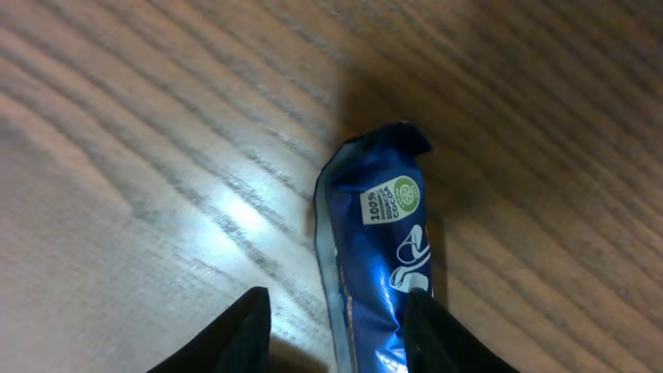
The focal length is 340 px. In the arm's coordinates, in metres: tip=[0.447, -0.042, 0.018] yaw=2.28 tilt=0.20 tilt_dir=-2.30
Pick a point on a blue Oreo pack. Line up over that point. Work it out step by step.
Blue Oreo pack: at (371, 236)
Going straight down, the gripper lands at: (331, 289)
Gap right in the image ≈ 0.011 m
Gap up in the image ≈ 0.020 m
Image right, in the arm's axes = (cos(yaw), sin(yaw)) = (cos(2.28), sin(2.28)) = (-0.651, 0.759)
Image up, in the arm's axes = (-sin(yaw), cos(yaw)) = (-0.759, -0.651)
Move = gap right * image right + gap up * image up = 0.011 * (-0.651, 0.759) + 0.020 * (-0.759, -0.651) = (-0.022, -0.005) m
Target = tip + move = (0.447, -0.042) + (-0.022, -0.005) = (0.425, -0.047) m
Length of the move = sqrt((-0.022)^2 + (-0.005)^2) = 0.023 m
Lined up to begin with (within 0.02 m)? 0.023 >= 0.02, so no
